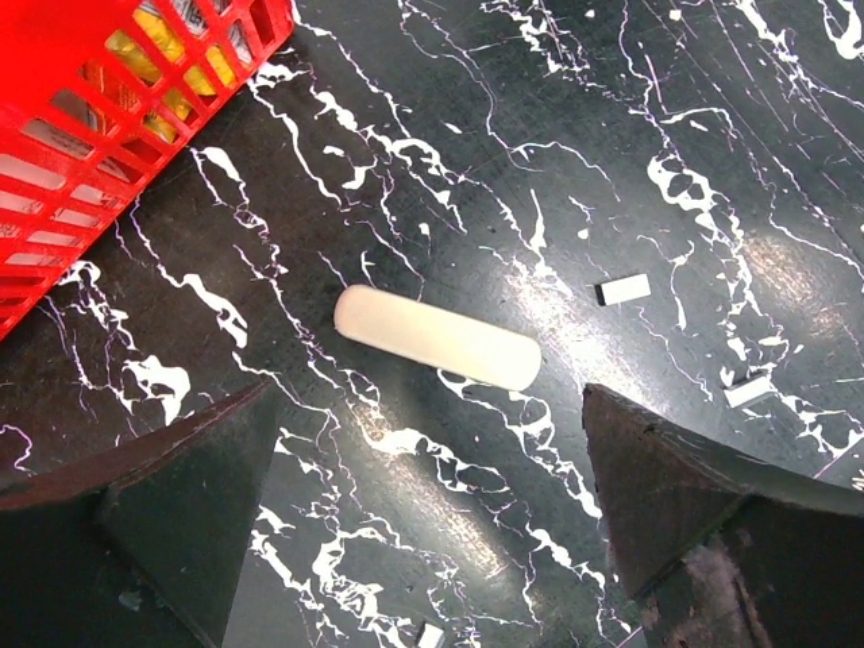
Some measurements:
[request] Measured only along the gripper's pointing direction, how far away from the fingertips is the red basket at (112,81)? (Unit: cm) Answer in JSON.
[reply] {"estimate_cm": 13.1}
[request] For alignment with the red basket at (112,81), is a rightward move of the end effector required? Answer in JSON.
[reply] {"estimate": false}
